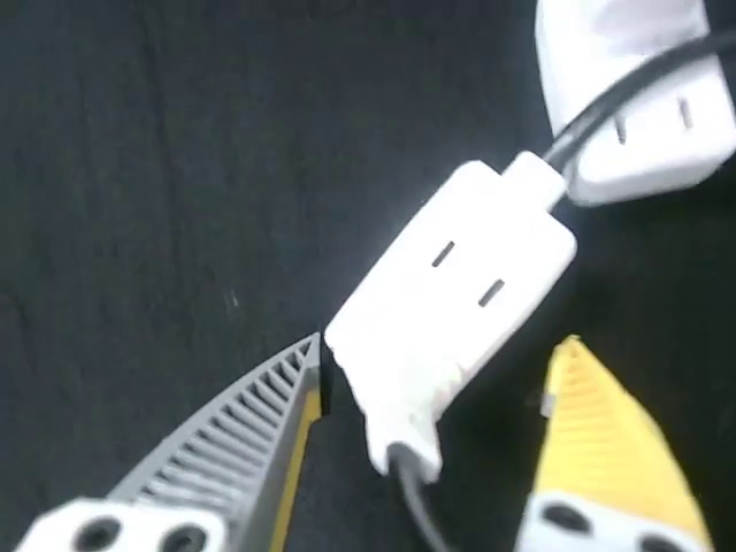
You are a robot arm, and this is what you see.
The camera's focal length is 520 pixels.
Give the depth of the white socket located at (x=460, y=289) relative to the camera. 10.0 cm.
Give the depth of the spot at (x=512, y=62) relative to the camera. 12.6 cm.
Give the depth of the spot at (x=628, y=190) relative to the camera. 10.6 cm.
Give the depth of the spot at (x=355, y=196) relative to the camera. 13.1 cm.
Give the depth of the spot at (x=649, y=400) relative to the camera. 11.2 cm.
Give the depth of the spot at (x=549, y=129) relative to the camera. 12.2 cm.
